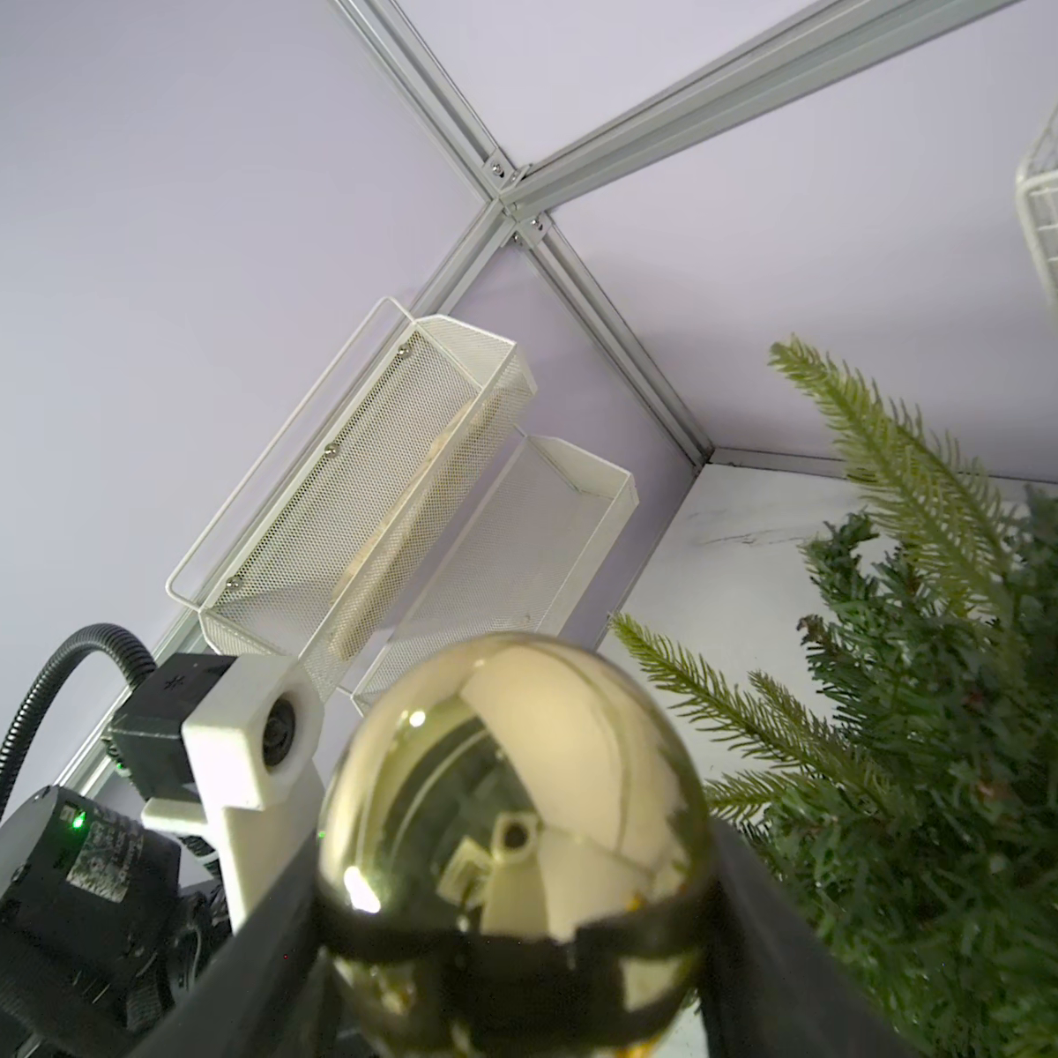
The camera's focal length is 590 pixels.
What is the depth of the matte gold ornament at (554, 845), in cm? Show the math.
Physical span ≈ 4.7 cm
Edge pixels: (320, 845), (711, 845)
Span in the image = 711 − 320 = 391 px
Distance = focal length × physical span ÷ span in the image = 590 × 4.7 ÷ 391 = 7.1 cm
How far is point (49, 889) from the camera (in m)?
0.196
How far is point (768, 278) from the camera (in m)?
0.515
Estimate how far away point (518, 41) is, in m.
0.477
